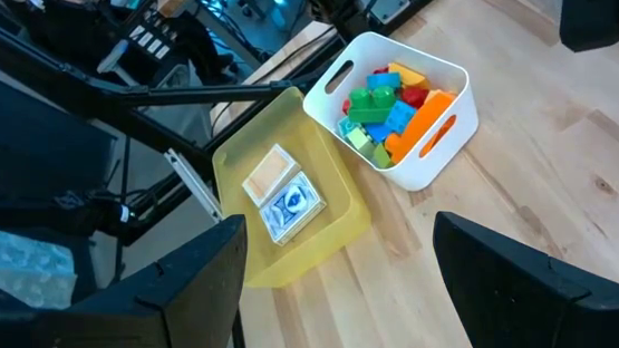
From the viewpoint of this photo, point (558, 67) is 39.4 cm away.
The camera is separated from point (87, 261) by 263.6 cm.
The range from the camera to point (320, 339) is 42.7 cm.
From the viewpoint of this photo, point (92, 230) is 69.7 cm away.
The camera depth at point (400, 137) is 41.4 cm.
The distance from the camera to point (612, 40) is 26.7 cm.
distance from point (87, 261) to point (602, 143) is roughly 304.8 cm
